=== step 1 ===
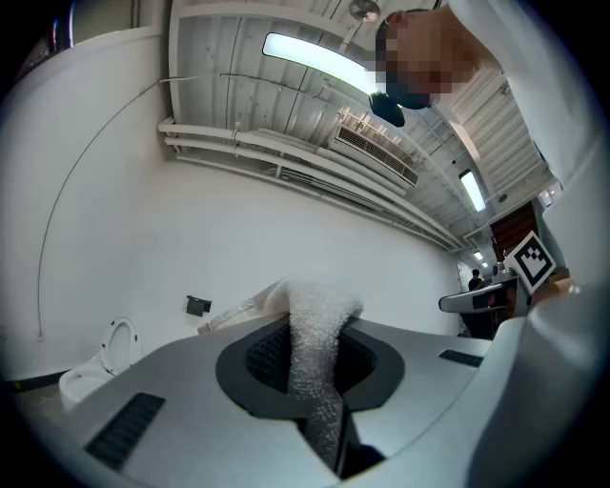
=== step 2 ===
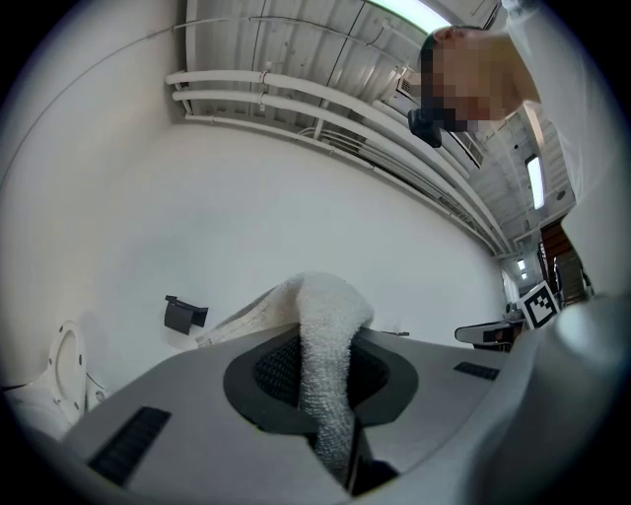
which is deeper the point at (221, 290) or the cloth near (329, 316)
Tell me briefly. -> The point at (221, 290), by depth.
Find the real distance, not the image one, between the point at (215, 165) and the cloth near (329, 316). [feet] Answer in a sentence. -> That's roughly 4.4 feet.
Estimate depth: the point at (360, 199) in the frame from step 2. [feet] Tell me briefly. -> About 4.1 feet from the camera.
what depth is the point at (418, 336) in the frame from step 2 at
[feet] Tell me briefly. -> Close to 3.1 feet.
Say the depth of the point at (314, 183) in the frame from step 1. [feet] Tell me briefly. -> Estimated at 6.2 feet.
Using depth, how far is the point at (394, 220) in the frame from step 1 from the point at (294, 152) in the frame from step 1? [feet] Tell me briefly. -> Best guess: 6.6 feet.
